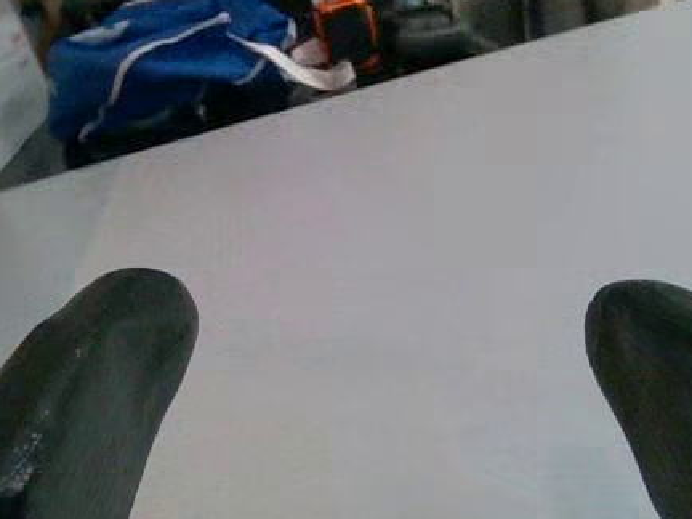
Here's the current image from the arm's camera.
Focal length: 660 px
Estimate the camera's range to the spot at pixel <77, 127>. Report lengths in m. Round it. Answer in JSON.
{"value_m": 0.78}
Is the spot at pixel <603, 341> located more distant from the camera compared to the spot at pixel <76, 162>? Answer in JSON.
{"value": false}
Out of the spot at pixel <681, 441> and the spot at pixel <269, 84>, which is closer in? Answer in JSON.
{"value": "spot at pixel <681, 441>"}
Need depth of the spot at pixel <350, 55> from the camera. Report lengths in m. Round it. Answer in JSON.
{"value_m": 0.79}
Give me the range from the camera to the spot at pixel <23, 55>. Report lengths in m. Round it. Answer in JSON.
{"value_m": 0.90}
